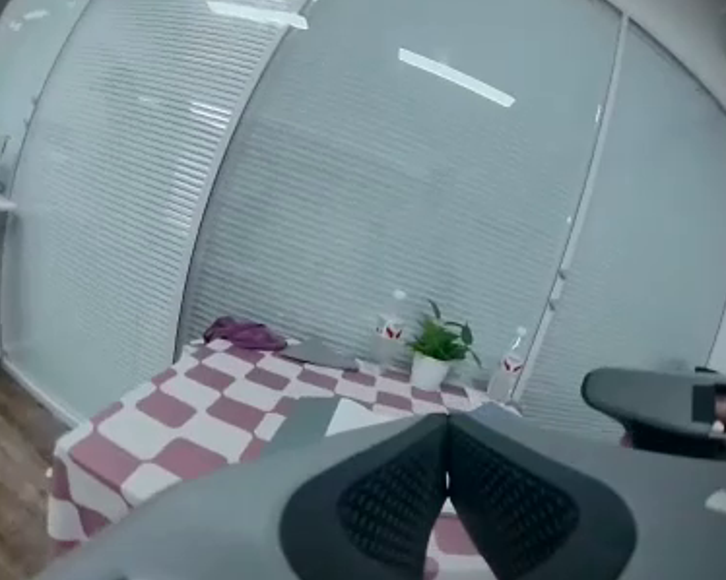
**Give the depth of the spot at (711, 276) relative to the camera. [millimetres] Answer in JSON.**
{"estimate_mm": 739}

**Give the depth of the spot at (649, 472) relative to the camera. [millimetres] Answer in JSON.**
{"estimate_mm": 42}

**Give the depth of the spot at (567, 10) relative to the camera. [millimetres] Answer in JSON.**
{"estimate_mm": 643}

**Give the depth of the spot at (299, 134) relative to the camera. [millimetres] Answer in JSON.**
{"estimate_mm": 789}

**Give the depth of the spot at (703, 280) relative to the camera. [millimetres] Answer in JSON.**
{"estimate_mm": 748}

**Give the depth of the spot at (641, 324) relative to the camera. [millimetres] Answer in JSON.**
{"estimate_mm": 801}

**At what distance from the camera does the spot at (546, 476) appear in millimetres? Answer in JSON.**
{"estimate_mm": 56}

